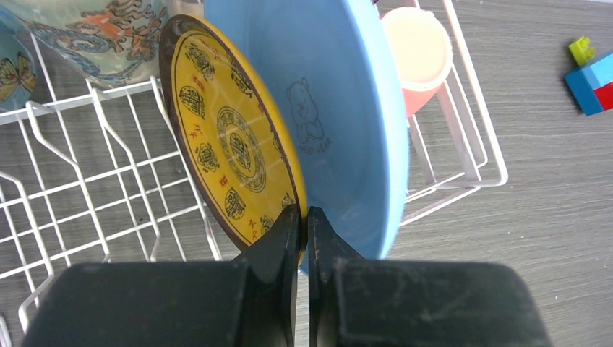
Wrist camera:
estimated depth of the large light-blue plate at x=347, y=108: 148 millimeters.
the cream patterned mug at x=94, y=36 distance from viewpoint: 159 millimeters.
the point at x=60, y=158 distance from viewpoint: 259 millimeters.
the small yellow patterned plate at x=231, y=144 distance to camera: 202 millimeters.
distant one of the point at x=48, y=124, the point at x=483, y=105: The point at x=48, y=124.
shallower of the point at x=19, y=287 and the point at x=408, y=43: The point at x=408, y=43.
